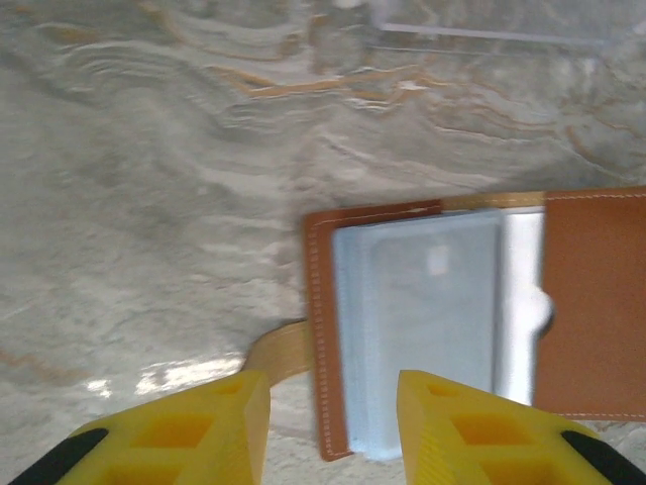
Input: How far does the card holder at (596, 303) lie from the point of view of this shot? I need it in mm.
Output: about 167 millimeters
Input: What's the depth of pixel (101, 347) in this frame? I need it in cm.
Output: about 13.4 centimeters
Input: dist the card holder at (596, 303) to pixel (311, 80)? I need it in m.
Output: about 0.148 meters
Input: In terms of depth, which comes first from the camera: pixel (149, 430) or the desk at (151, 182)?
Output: pixel (149, 430)
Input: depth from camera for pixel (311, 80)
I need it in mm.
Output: about 137 millimeters
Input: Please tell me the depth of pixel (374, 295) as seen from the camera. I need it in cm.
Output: about 14.3 centimeters
